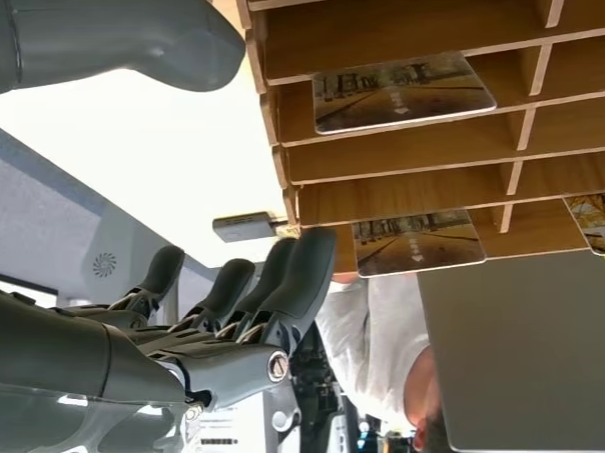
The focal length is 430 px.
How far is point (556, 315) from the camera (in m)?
0.33
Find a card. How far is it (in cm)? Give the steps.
Location: (431, 241)
Opposite edges: (356, 250), (477, 235)
Span in the image = √((477 - 356)² + (250 - 235)²) = 122 px
Real span ≈ 5.3 cm
Depth = focal length × real span / span in the image = 430 × 5.3 / 122 = 18.7 cm
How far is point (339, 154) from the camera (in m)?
0.20
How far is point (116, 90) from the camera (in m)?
0.30
